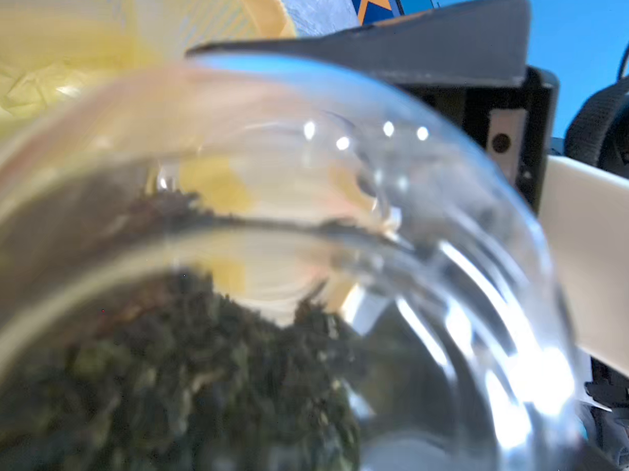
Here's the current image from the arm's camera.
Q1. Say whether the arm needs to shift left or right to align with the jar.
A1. right

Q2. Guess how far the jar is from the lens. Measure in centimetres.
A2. 6.1 cm

